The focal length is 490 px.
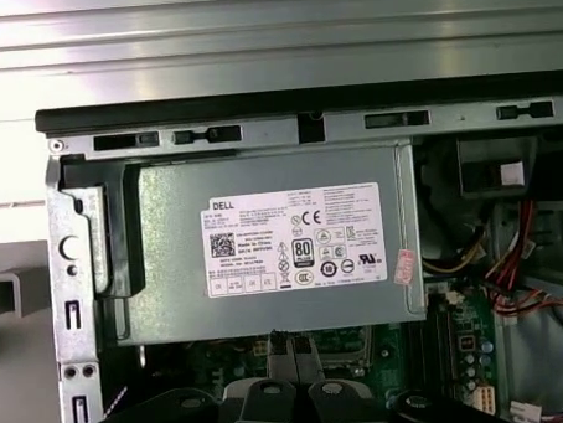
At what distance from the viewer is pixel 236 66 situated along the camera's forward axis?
14.45 inches

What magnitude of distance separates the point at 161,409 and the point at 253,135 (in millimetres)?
124

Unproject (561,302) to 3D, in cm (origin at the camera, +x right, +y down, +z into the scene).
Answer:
(19.5, 6.3, 34.6)

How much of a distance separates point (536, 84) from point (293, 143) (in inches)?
4.13

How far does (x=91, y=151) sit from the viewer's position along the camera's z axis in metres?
0.199

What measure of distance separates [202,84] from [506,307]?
27.2 centimetres

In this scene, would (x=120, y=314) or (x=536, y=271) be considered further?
(x=536, y=271)

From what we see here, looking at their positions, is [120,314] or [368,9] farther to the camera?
[368,9]

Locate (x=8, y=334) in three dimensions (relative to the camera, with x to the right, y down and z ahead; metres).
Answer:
(-0.202, 0.091, 0.359)

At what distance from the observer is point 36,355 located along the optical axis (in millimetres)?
360

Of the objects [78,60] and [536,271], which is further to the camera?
[78,60]

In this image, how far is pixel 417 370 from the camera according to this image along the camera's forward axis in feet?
1.164

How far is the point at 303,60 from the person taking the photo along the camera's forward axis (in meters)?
0.369

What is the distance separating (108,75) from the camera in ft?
1.196

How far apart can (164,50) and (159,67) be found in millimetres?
14

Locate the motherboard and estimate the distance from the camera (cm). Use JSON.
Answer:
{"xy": [460, 355], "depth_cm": 35.5}

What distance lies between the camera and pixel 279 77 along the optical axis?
0.368 meters

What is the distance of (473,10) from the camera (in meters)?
0.373

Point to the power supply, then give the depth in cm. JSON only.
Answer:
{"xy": [274, 246], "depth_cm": 21.2}
